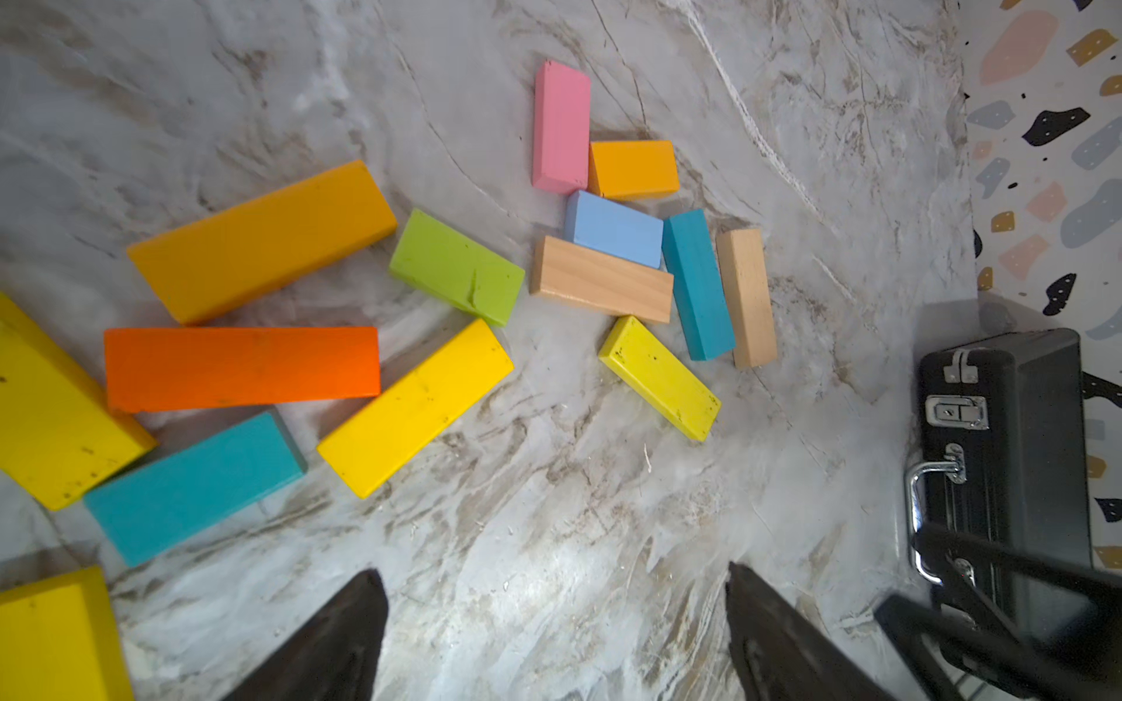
> Report the depth value at the loose yellow bar at [415, 406]. Tell me briefly.
18.3 cm from the camera.
> is the teal block thinner than 4 cm across
Return a boolean.
True
> Camera-to-orange bar at [243, 367] range? Answer in a sentence.
That's 15.7 cm.
> Let me know the depth of the teal block. Tell me briefly.
15.0 cm from the camera.
